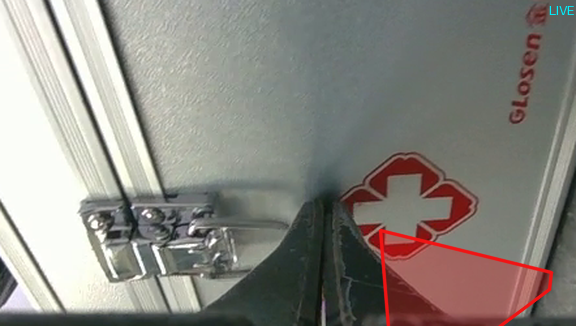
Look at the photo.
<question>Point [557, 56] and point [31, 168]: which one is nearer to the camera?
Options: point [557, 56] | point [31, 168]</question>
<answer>point [557, 56]</answer>
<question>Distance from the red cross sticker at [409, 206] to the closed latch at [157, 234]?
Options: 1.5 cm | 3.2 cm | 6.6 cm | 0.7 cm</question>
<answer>6.6 cm</answer>
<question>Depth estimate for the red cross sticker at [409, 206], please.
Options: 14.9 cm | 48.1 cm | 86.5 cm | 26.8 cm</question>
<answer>14.9 cm</answer>
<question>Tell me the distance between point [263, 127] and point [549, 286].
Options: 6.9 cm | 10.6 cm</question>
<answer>10.6 cm</answer>
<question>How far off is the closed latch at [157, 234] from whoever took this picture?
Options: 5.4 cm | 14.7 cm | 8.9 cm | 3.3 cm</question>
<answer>14.7 cm</answer>
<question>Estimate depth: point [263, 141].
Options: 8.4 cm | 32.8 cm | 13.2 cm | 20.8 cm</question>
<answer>13.2 cm</answer>
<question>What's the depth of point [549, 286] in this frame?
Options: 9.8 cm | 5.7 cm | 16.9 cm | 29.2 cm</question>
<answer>16.9 cm</answer>
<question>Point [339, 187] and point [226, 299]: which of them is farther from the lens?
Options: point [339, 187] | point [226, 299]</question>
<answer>point [339, 187]</answer>
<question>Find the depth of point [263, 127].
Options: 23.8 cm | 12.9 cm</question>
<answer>12.9 cm</answer>
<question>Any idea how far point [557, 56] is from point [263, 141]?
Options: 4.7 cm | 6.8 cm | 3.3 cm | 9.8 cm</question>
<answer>6.8 cm</answer>
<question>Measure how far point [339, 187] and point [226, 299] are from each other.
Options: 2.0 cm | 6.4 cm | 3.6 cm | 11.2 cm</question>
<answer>6.4 cm</answer>
